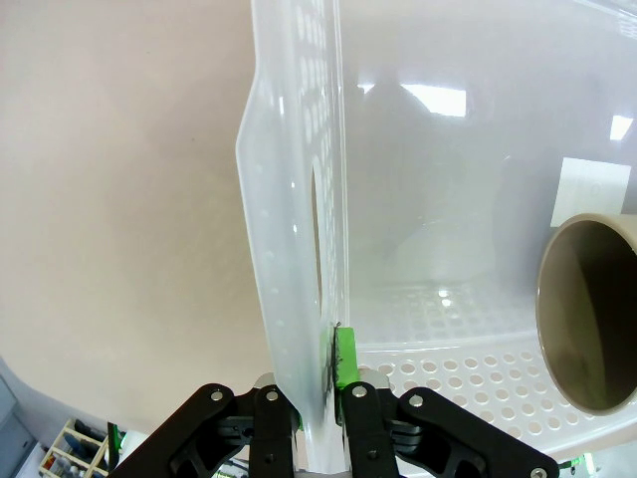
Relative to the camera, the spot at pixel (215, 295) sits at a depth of 0.21 m.
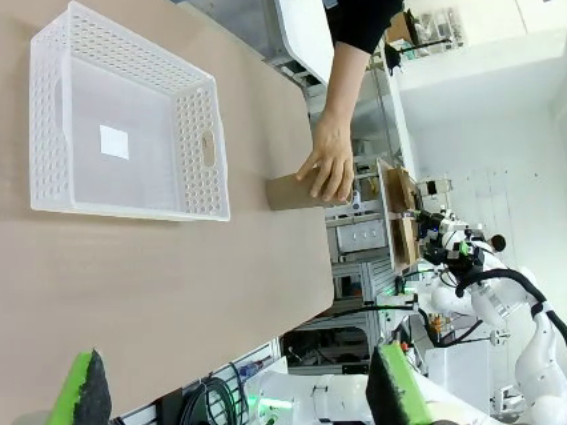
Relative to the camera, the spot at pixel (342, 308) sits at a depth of 2.58 m.
